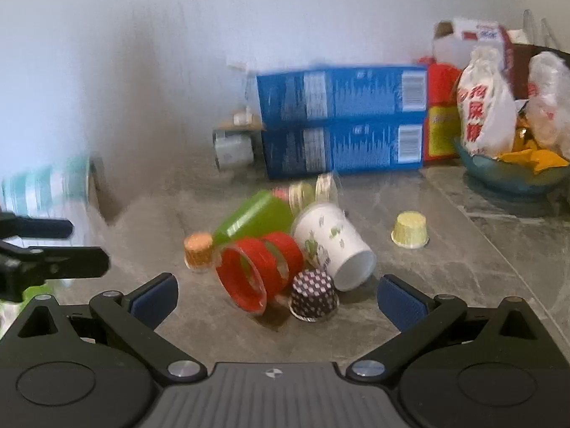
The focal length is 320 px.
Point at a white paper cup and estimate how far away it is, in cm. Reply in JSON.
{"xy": [329, 241], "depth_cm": 30.7}
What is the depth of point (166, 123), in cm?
81.8
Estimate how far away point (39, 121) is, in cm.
80.5
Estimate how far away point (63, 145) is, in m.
0.841
